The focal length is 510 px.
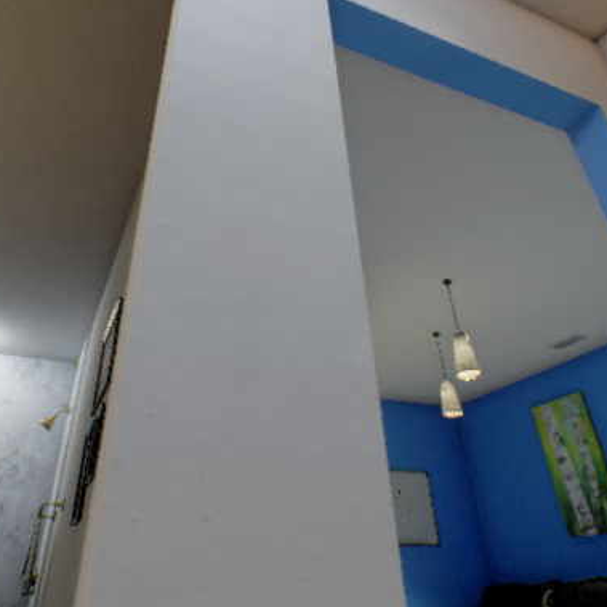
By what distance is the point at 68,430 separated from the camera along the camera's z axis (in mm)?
3564

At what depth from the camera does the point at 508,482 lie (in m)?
5.11

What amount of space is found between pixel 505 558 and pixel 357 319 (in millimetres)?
5161

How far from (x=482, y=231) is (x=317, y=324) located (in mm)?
2315

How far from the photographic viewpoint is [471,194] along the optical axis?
246 cm

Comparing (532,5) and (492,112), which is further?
(492,112)

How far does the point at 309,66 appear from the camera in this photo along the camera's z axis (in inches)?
36.8

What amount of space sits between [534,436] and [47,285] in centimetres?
424

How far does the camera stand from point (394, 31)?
120cm

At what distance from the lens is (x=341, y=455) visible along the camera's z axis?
2.06 ft

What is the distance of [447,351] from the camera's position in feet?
14.3

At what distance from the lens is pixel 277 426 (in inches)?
23.9

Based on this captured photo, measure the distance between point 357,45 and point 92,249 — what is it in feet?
6.62

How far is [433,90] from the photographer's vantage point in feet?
6.12

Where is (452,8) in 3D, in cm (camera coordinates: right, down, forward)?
(42, -83, 134)

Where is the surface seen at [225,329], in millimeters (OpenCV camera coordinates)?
(-96, 27, 627)

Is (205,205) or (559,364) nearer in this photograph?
(205,205)

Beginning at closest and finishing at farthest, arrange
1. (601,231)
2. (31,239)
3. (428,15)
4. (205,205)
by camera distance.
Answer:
(205,205) < (428,15) < (31,239) < (601,231)

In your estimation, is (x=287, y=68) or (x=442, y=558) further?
(x=442, y=558)

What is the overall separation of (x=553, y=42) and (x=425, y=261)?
159cm

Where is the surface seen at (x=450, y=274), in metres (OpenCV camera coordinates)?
(0.90, -0.19, 3.18)

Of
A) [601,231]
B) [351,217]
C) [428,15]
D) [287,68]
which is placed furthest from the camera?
[601,231]

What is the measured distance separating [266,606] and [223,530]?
8cm
